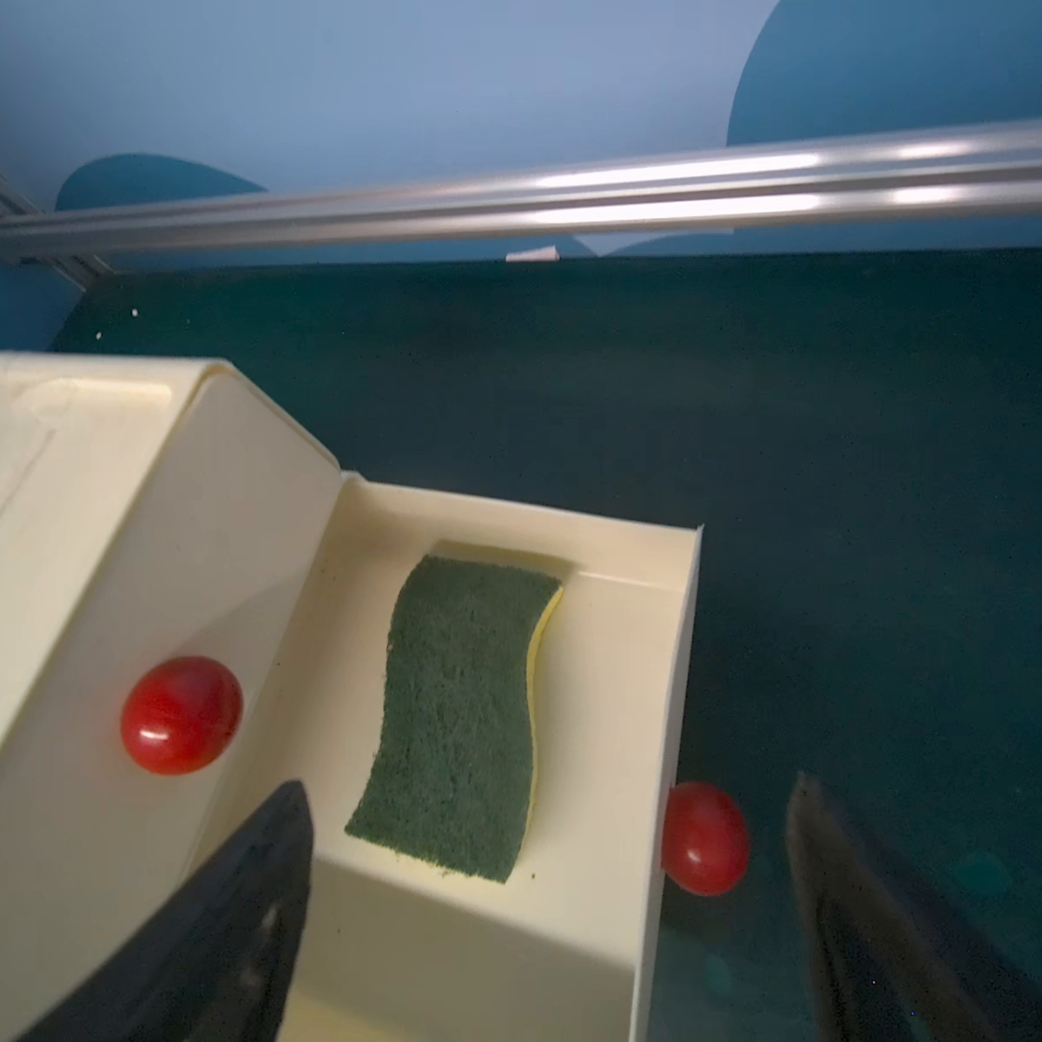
Suppose the camera were aimed squarely at the red ball at 180,718. Which way, left or right, should it pan to center the sponge at 451,779?
Answer: right
After mirroring the image horizontally, which of the two has the larger x coordinate, the red ball at 180,718 or the sponge at 451,779?
Answer: the red ball
Would it be a mistake to say the sponge at 451,779 is smaller than the red ball at 180,718?
Answer: yes
